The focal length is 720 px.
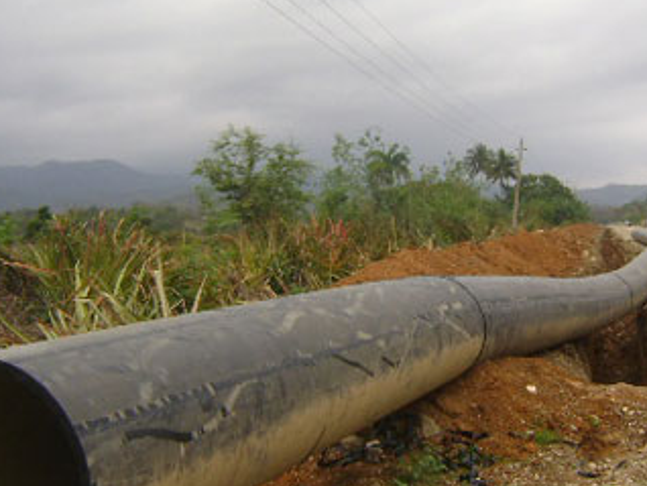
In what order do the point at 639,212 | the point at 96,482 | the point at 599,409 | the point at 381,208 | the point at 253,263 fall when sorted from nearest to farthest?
the point at 96,482 < the point at 599,409 < the point at 253,263 < the point at 381,208 < the point at 639,212

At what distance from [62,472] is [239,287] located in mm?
4581

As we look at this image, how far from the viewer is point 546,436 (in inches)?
153

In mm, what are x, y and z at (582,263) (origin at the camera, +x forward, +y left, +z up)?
(14682, -5454, -430)

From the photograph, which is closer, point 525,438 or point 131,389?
point 131,389

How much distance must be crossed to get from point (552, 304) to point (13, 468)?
3.70 m

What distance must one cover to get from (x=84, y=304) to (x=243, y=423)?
3.56 meters

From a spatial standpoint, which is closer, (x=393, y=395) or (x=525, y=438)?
(x=393, y=395)

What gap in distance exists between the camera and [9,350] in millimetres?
1940

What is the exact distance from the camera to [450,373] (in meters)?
3.77

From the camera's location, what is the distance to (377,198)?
75.0 ft

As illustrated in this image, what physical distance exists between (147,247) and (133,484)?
515 cm

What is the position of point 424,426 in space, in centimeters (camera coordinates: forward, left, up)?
(382, -54, -98)

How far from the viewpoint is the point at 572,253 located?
15.8 m

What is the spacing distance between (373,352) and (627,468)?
154 cm

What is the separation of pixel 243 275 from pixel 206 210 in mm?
13349

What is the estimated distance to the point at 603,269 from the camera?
1474 centimetres

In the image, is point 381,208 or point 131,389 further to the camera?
point 381,208

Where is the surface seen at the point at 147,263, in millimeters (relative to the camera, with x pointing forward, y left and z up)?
(6289, 1483, -173)

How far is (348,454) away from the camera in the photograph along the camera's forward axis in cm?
368

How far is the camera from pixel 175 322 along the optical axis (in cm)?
241

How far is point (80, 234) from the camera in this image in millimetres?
6853

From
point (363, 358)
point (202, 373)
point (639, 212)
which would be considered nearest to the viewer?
point (202, 373)
